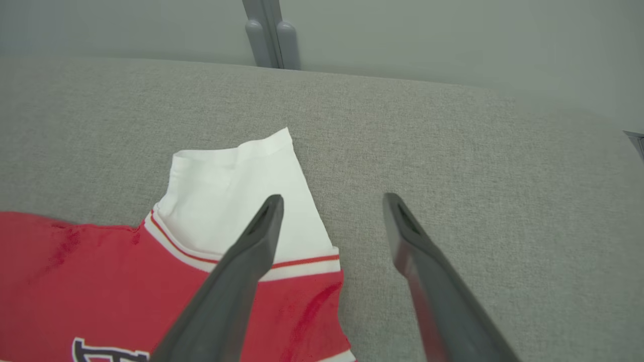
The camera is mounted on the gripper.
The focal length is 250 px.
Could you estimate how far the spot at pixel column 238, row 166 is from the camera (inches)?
It's about 8.9 inches away.
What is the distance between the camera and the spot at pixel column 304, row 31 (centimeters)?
Roughly 51.8 centimeters.
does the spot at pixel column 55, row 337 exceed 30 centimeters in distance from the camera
No.
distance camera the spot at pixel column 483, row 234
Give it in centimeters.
Around 21.1 centimeters.
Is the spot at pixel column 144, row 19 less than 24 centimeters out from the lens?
No.
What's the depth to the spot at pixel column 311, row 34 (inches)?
It's 20.6 inches away.
